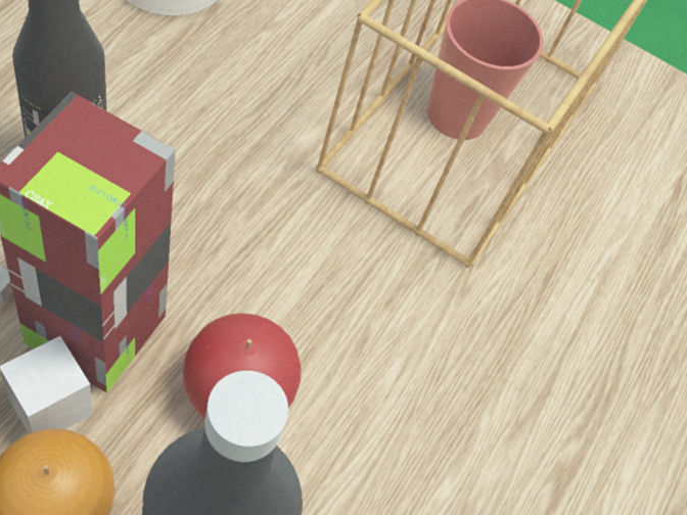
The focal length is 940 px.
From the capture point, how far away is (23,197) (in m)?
0.492

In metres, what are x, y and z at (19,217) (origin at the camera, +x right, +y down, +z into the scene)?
(-0.177, -0.022, 0.512)

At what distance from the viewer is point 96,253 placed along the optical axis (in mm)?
499

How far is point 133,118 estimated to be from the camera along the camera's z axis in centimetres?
78.5

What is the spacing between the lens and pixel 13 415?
63.6 centimetres

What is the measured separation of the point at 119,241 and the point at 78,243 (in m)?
0.025

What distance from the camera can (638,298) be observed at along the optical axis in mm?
786

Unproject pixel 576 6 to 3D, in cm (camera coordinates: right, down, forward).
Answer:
(21.0, -22.7, 85.2)

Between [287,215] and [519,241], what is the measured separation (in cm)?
19.7

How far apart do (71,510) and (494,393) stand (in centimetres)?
32.3

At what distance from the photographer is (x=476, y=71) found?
29.65 inches

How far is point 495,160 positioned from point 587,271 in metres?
0.128

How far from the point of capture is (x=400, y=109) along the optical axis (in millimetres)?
683

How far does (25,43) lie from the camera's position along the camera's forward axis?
60.0cm

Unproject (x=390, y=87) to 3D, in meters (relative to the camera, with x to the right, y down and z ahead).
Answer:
(0.042, -0.153, 0.848)

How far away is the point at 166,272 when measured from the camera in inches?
25.03
